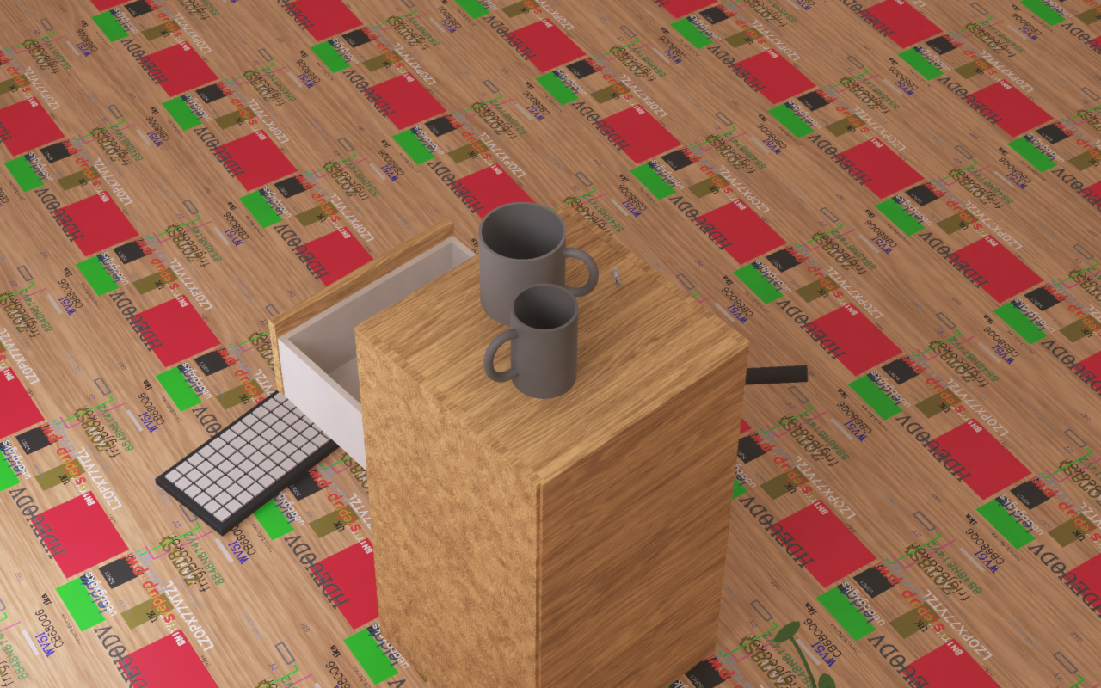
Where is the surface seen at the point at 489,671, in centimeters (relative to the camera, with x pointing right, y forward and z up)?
(-6.8, 232.7, -36.8)

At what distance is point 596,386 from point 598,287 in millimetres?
143

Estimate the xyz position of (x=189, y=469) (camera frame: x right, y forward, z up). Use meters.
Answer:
(-0.470, 2.697, -0.164)

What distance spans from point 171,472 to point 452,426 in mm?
729

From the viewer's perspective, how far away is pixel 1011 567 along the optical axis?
2619mm

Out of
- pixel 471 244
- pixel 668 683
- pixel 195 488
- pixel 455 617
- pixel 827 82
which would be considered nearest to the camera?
pixel 455 617

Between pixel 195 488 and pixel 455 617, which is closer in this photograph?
pixel 455 617

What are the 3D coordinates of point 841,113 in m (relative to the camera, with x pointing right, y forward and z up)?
(0.456, 3.239, 0.360)

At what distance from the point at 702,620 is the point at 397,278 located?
0.542 metres

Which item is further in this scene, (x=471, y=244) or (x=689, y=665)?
(x=471, y=244)

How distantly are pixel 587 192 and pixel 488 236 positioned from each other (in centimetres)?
96.8

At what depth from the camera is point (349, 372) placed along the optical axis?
8.089ft

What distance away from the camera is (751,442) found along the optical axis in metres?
2.761

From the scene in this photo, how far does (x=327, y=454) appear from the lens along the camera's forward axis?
273.3cm

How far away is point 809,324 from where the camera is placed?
291.6 cm

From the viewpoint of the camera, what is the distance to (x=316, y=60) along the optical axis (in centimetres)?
332.1

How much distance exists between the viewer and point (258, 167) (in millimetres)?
3140

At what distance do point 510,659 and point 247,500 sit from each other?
0.547 m

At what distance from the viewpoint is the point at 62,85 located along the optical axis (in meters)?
3.272

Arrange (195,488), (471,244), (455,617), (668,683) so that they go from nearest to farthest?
(455,617) < (668,683) < (195,488) < (471,244)

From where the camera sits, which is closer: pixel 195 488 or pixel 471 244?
pixel 195 488

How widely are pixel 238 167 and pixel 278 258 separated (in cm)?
21.4

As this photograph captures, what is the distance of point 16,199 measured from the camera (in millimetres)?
3085
